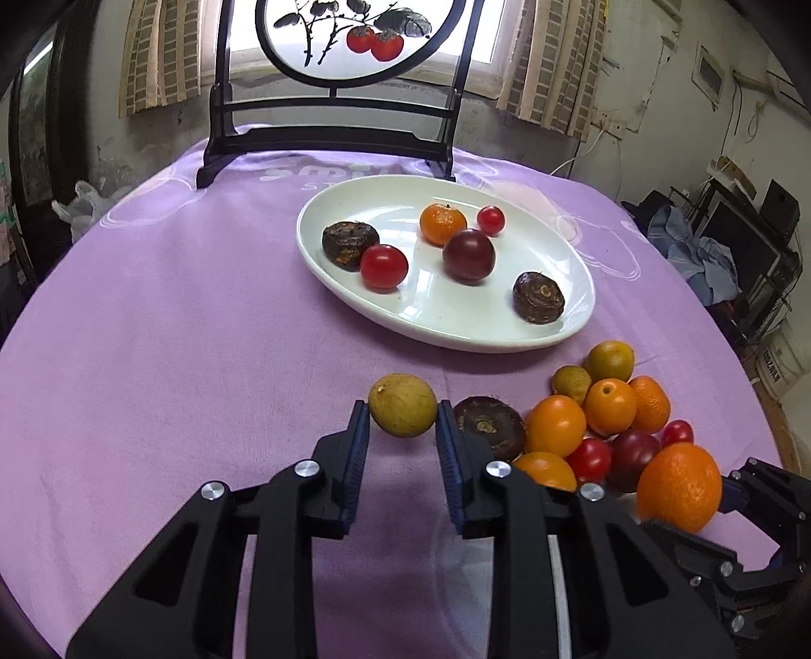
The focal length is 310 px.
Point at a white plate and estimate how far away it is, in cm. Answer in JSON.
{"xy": [435, 309], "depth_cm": 21.5}
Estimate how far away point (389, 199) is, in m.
0.308
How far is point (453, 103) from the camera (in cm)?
33.8
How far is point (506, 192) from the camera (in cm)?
40.8
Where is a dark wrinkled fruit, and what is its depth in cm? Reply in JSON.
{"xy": [344, 241], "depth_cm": 21.5}
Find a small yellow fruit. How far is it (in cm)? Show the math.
Location: (401, 399)
Edge pixels: (369, 405), (437, 405)
Size in pixels = 437 − 369 = 68 px
Physical size ≈ 2.6 cm
Distance from the camera = focal length × physical size / size in pixels = 310 × 2.6 / 68 = 11.9 cm
